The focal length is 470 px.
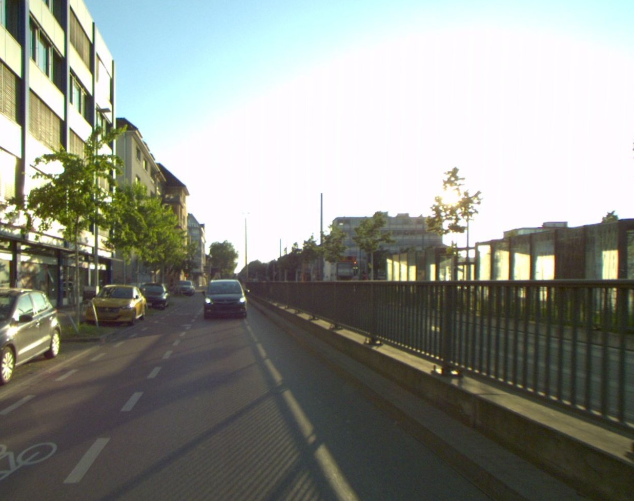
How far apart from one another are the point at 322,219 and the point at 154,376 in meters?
39.1

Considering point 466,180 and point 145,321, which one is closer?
point 145,321

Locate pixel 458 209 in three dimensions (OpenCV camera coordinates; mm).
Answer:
(5166, -1475, 19784)

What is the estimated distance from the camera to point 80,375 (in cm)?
781

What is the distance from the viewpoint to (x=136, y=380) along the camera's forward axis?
24.2 ft

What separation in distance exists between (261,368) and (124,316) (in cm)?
884

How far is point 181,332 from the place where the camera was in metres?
14.8

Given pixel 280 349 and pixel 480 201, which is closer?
pixel 280 349

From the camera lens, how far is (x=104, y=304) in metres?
15.3

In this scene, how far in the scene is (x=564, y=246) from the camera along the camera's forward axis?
54.9 ft

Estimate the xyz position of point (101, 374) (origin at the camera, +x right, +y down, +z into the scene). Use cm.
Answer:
(-397, 227, 779)

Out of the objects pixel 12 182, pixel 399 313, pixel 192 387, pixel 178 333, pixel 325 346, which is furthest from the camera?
pixel 12 182

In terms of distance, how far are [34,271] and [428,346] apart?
64.4 feet

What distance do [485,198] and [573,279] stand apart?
505 centimetres

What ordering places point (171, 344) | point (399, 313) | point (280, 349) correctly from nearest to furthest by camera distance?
point (399, 313) → point (280, 349) → point (171, 344)

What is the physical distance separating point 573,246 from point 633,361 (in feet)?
47.1

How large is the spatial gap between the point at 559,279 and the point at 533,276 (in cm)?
129

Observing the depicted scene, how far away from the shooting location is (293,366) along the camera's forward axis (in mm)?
8827

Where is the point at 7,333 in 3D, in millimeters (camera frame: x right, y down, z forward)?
(-4792, 1266, 6329)

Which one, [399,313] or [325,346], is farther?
[325,346]

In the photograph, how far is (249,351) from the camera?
10670 mm

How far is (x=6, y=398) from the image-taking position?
5.93 meters

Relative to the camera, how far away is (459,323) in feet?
16.5
